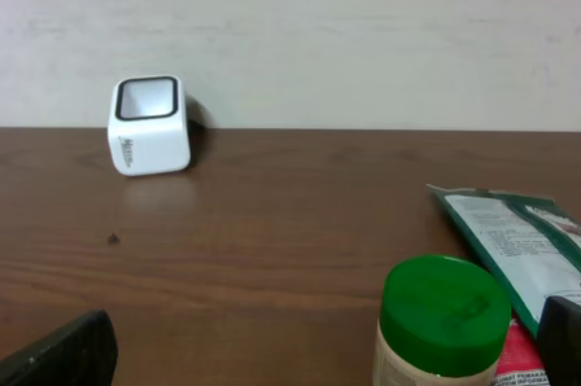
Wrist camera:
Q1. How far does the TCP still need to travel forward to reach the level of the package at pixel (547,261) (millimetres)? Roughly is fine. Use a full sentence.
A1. The gripper's remaining advance to be level with the package at pixel (547,261) is 177 mm.

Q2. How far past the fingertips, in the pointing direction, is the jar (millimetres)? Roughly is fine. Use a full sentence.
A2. Measured along the approach axis, the fingertips are short of the jar by 91 mm.

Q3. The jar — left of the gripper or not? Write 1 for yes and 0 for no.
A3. 0

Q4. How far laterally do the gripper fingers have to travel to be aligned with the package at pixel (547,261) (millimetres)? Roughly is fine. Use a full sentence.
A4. The lateral move that lines the hand up with the package at pixel (547,261) is 161 mm right.

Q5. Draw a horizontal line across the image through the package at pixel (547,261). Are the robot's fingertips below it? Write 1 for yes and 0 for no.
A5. 1.

